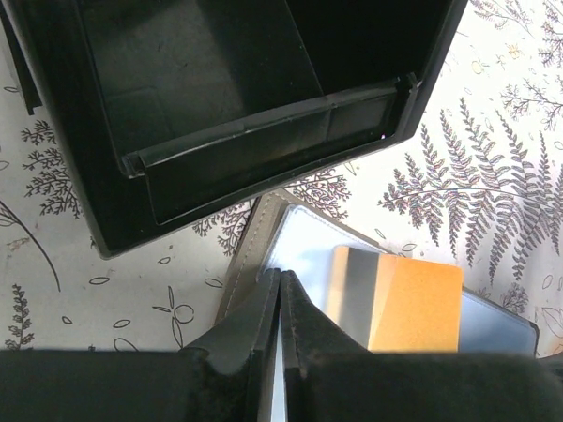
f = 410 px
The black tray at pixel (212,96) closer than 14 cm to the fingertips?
yes
